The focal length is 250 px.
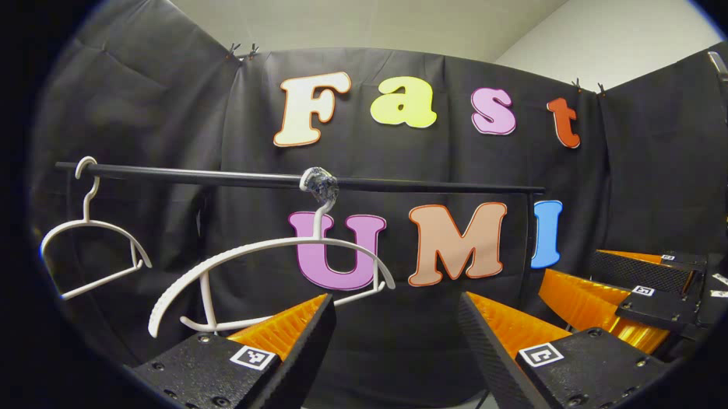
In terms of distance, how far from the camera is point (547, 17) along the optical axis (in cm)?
93.8

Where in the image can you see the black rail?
(209,176)

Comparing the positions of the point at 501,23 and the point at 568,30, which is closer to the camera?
the point at 568,30

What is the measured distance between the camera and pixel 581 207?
683 mm

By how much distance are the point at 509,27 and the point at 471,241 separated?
1.975 metres

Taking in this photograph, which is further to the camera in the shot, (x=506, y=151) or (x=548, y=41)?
(x=548, y=41)

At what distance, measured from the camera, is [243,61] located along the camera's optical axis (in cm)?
86.6

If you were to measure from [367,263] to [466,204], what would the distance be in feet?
1.201

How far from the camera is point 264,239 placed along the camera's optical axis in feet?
2.536

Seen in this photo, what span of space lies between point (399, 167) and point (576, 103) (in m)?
0.944

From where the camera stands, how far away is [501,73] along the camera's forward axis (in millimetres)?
766

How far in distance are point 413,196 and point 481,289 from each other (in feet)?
1.362

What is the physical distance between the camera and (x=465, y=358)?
0.685 meters

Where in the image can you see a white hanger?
(269,245)

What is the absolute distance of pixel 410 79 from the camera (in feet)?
2.575

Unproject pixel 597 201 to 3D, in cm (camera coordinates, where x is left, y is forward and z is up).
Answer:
(-90.6, 65.7, -1.5)

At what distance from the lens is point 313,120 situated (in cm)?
81.8

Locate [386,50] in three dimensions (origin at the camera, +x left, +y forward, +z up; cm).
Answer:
(-7.1, 83.2, 71.3)
